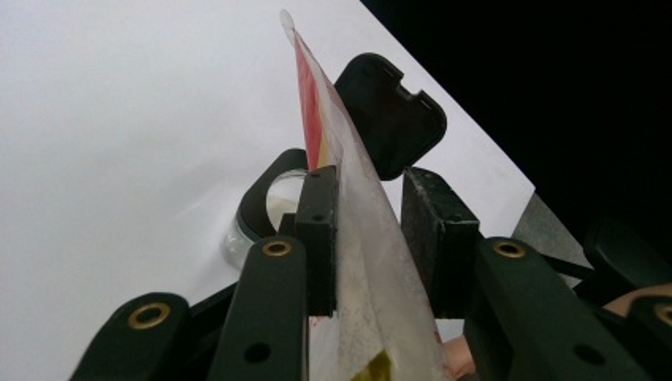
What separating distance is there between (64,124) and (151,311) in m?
0.28

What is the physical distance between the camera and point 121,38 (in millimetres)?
311

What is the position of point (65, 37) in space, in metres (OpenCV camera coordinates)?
(-0.230, -0.130, 0.290)

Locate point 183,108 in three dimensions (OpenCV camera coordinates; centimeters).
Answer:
(-13.8, -7.4, 30.9)

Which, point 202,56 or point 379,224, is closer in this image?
point 379,224

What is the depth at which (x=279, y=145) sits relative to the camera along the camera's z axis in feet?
1.10

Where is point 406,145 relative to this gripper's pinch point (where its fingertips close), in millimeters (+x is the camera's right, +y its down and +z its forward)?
(35, -36, 103)

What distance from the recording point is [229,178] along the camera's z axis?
300 mm

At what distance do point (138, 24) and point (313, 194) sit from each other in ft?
1.10

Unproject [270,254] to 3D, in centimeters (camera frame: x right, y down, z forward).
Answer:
(-1.4, 1.4, 7.3)

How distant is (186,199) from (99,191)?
0.06 m

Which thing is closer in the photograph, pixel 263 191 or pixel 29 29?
pixel 263 191

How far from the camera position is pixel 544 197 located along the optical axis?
3.865 ft

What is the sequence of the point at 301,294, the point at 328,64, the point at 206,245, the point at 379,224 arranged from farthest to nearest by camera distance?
the point at 328,64, the point at 206,245, the point at 379,224, the point at 301,294

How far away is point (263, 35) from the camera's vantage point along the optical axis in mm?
386

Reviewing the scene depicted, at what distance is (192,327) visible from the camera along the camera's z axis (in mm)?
64

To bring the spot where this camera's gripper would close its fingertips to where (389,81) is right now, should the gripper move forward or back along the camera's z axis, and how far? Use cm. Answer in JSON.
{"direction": "forward", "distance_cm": 8.7}

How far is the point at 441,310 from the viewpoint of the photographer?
8.5 centimetres

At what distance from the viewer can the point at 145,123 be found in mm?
288

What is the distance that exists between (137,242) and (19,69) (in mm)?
166

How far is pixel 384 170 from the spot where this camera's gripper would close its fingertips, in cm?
12.5

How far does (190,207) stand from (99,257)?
7.0 cm

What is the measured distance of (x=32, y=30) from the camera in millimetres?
281

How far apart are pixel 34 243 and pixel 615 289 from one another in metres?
0.53

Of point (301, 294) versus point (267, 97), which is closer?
point (301, 294)

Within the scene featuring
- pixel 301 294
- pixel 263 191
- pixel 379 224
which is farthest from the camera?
pixel 263 191

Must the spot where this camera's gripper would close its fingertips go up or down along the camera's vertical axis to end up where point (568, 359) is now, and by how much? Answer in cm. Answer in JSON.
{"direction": "down", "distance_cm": 1.7}
